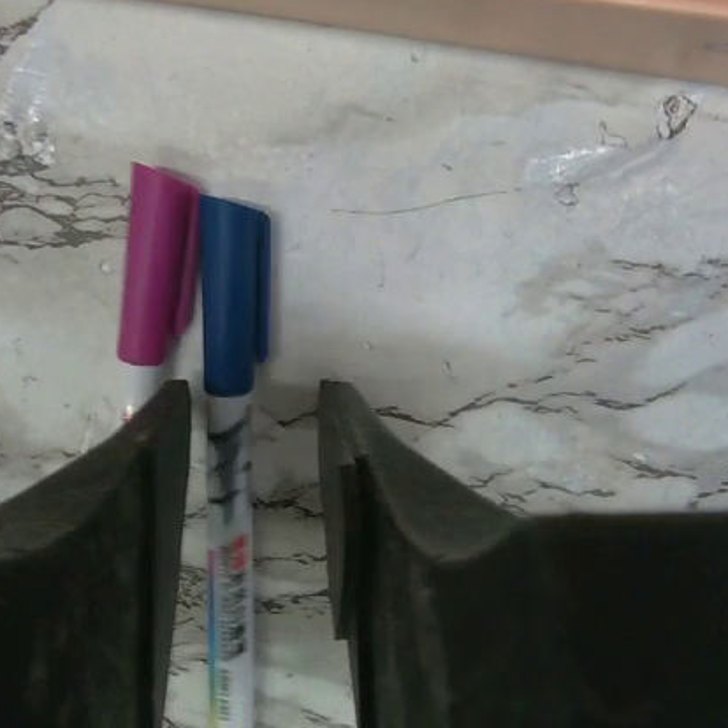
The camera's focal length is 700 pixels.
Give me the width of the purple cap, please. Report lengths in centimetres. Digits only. 1.5
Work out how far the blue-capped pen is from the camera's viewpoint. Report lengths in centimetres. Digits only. 14.0
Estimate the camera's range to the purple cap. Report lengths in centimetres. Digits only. 14.3
